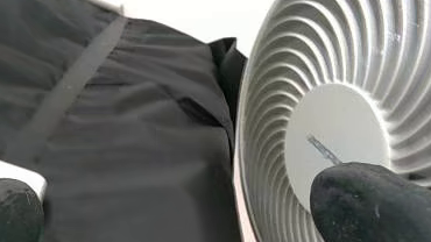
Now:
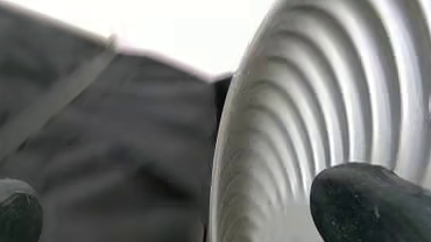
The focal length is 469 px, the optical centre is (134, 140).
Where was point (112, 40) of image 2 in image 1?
[121, 9]
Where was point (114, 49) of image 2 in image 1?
[124, 16]
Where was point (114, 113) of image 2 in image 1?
[144, 64]
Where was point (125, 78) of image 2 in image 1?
[141, 39]
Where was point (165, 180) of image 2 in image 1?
[197, 110]
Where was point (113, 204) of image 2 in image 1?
[167, 123]
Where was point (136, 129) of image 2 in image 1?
[164, 76]
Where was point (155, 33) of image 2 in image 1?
[159, 2]
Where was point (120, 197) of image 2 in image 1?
[170, 119]
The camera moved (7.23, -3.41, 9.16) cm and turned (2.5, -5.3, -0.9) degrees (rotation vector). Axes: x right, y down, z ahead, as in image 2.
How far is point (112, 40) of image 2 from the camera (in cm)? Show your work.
Match in image 1: (121, 9)
Lens distortion: small
Without the rotation = (121, 9) rotated by (-2.5, 5.3, 0.9) degrees = (166, 31)
Shift in x = 166 - 112 = 54 px
Pixels from centre = 166 - 134 = 32 px
Depth = (focal length * move right - pixels from centre * move ahead) / shift = (469 * 7.23 - 32 * 9.16) / 54 = (3390.87 - 293.12) / 54 = 3097.75 / 54 = 57.4 cm
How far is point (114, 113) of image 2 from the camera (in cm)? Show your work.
Match in image 1: (144, 64)
Lens distortion: small
Without the rotation = (144, 64) rotated by (-2.5, 5.3, 0.9) degrees = (188, 85)
Shift in x = 188 - 114 = 74 px
Pixels from centre = 188 - 134 = 54 px
Depth = (focal length * move right - pixels from centre * move ahead) / shift = (469 * 7.23 - 54 * 9.16) / 74 = (3390.87 - 494.64) / 74 = 2896.23 / 74 = 39.1 cm
